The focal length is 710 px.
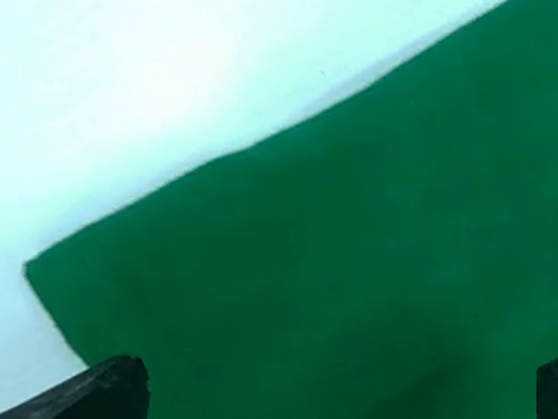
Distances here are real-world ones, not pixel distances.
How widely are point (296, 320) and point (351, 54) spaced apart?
0.211ft

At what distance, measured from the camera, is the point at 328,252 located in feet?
0.556

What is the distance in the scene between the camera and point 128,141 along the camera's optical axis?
0.175 m

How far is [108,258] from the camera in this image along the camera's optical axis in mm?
176

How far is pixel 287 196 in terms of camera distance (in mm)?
170

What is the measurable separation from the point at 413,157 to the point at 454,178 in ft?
0.036

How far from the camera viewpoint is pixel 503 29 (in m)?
0.160

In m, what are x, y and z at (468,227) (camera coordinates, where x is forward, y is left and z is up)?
(0.165, -0.045, -0.004)

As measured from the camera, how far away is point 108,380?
130 mm

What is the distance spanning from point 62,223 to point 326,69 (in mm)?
74

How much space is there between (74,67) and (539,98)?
108mm

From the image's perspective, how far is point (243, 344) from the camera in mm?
174

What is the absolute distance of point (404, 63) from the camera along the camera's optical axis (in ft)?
0.540

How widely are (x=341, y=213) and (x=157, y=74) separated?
0.175ft

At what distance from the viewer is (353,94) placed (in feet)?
0.550

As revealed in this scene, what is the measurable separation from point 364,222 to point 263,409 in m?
0.053

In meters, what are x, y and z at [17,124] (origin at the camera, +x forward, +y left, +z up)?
(0.177, 0.061, 0.019)

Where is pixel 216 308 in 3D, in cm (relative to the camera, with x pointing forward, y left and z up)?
(17.4, 1.5, -2.4)
